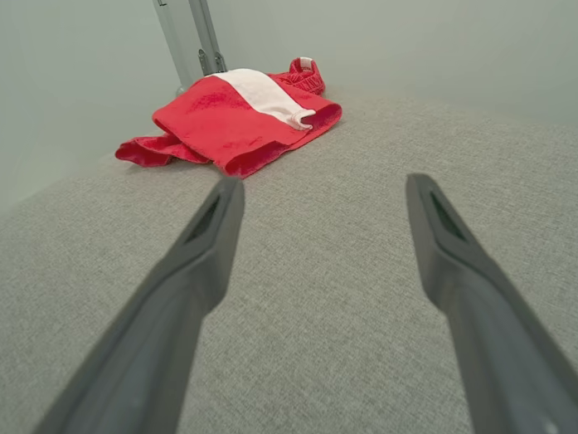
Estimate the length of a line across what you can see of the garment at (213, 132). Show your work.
Physical size ≈ 20.6 cm
Edges: (155, 166), (319, 73)
Size in the image = sqrt((319 - 155)^2 + (166 - 73)^2) = 189 px
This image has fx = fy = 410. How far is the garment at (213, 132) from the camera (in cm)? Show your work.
Depth = focal length * physical size / size in the image = 410 * 20.6 / 189 = 44.7 cm
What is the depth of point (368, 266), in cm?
24.6
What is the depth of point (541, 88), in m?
0.643
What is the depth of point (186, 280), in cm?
7.8
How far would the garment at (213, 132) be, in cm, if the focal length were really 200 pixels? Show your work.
Depth = focal length * physical size / size in the image = 200 * 20.6 / 189 = 21.8 cm
